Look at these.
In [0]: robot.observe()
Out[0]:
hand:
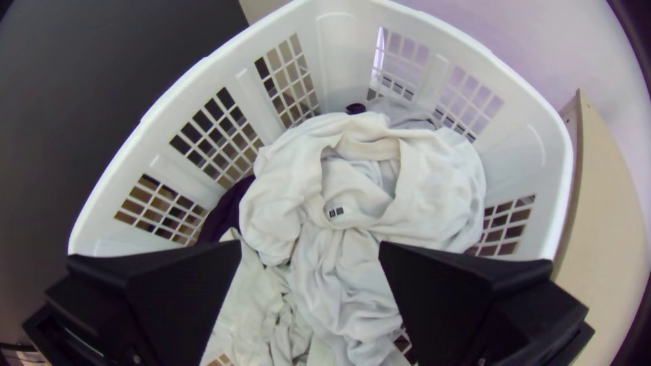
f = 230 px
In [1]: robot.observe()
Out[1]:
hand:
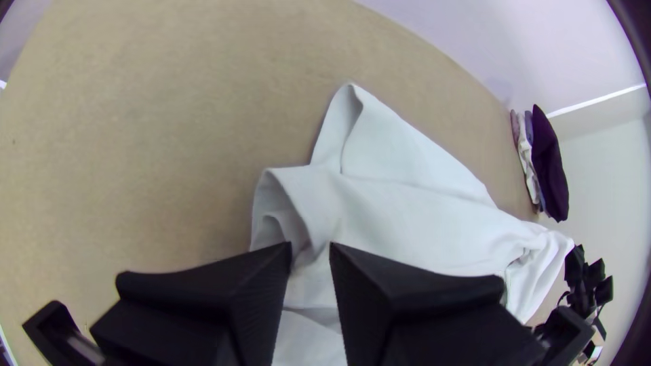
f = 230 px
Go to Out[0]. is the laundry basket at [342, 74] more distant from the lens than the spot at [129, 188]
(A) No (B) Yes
(B) Yes
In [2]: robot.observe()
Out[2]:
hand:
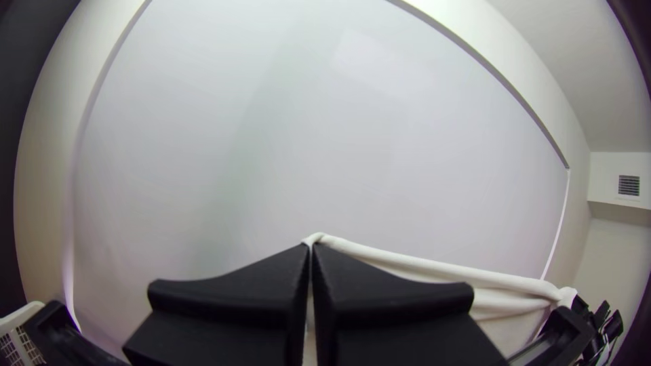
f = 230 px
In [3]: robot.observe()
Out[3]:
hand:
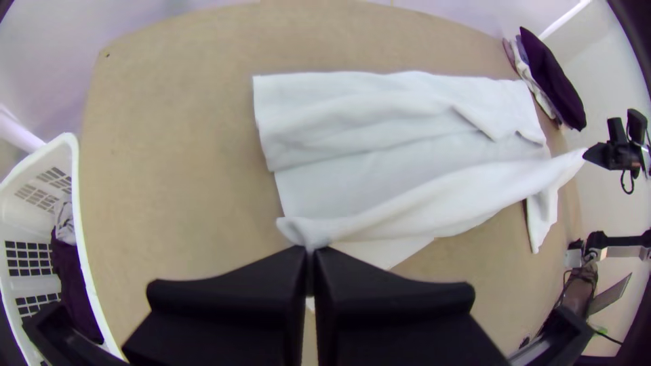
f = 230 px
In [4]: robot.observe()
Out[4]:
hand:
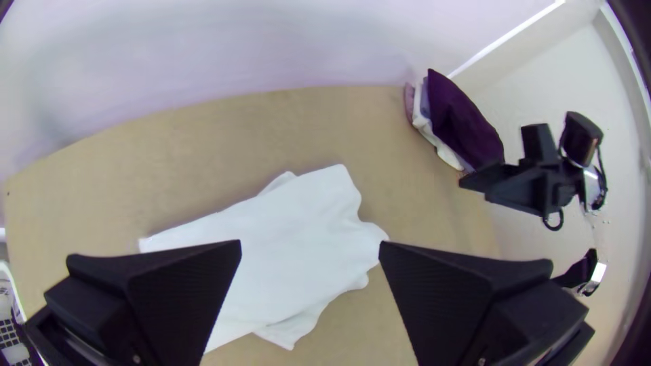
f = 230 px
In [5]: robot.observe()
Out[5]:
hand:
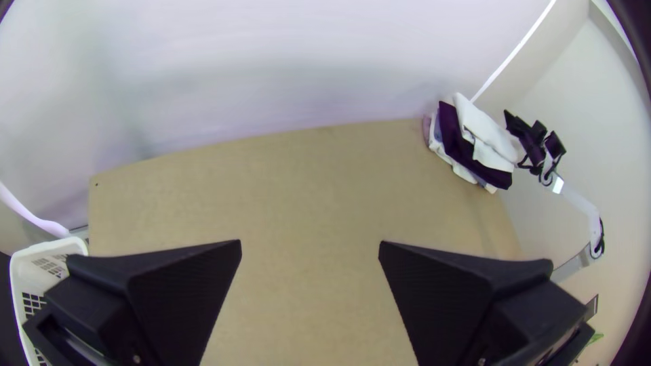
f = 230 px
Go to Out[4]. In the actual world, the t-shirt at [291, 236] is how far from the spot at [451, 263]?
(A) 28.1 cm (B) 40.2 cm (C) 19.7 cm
(A) 28.1 cm
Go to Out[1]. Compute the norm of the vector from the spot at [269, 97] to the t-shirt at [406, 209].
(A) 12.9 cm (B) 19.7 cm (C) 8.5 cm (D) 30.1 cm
(A) 12.9 cm
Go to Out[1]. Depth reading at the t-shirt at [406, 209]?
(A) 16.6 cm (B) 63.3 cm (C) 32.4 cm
(A) 16.6 cm
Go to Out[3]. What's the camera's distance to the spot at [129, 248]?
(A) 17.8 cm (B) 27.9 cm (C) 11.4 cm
(A) 17.8 cm
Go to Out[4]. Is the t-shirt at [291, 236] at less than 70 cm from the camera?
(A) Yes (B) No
(A) Yes
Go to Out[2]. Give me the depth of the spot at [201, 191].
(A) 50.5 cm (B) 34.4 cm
(A) 50.5 cm
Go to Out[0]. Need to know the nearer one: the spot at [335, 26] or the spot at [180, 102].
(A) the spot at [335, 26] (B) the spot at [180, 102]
(B) the spot at [180, 102]
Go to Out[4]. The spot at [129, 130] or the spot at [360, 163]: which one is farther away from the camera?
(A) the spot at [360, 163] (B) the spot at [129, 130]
(A) the spot at [360, 163]
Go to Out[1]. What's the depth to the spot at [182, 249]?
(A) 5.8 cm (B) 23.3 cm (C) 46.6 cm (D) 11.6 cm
(D) 11.6 cm
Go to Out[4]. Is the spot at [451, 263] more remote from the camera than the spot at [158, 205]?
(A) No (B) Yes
(A) No
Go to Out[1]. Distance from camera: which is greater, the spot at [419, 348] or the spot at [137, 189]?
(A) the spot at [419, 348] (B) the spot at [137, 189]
(B) the spot at [137, 189]
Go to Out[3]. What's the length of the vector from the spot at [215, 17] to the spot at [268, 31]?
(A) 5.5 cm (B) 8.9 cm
(B) 8.9 cm
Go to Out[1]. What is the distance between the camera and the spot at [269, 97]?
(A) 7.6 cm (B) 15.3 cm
(B) 15.3 cm
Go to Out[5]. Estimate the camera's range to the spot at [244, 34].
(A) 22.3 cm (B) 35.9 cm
(B) 35.9 cm
